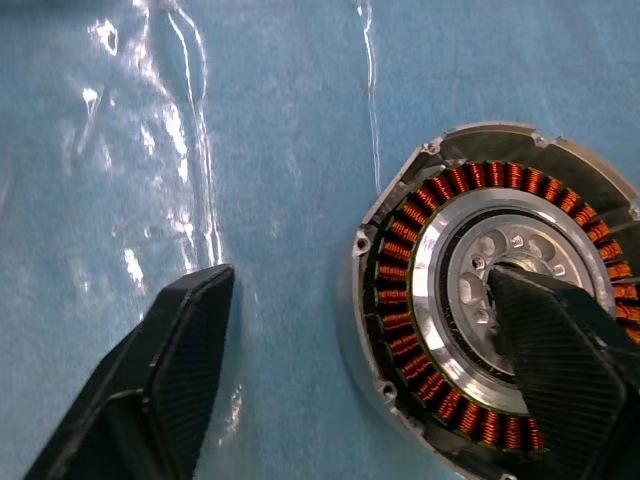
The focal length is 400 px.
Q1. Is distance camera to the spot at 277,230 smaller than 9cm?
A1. No.

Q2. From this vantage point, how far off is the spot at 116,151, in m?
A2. 0.123m.

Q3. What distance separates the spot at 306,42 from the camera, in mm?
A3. 146mm.

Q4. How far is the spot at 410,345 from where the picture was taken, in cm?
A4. 10.1cm.

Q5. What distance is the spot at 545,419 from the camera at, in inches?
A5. 3.0in.

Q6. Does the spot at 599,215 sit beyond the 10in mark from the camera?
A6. No.

